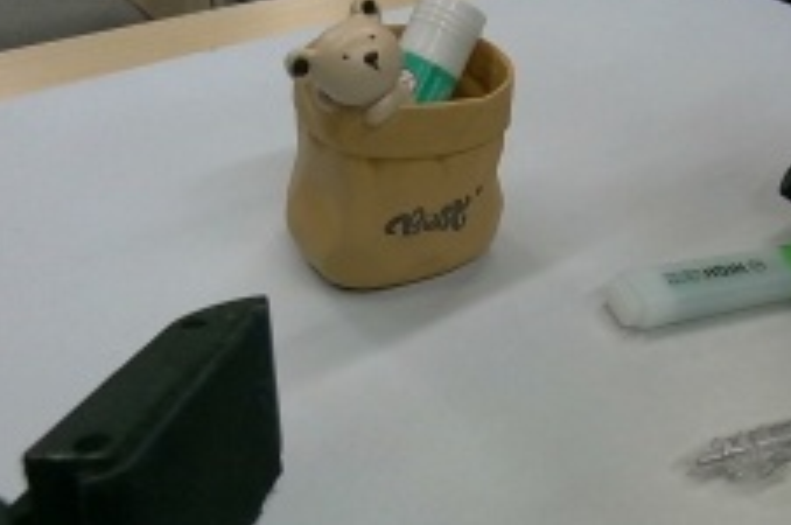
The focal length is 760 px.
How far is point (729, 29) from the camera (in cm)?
53.3
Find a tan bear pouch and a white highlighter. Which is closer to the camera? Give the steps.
Tan bear pouch: pixel (393, 187), depth ≈ 26.0 cm
White highlighter: pixel (680, 292), depth ≈ 28.9 cm
Compare the depths: 26.0 < 28.9
Closer to the camera: tan bear pouch
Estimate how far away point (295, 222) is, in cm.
28.3
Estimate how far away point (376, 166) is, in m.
0.254
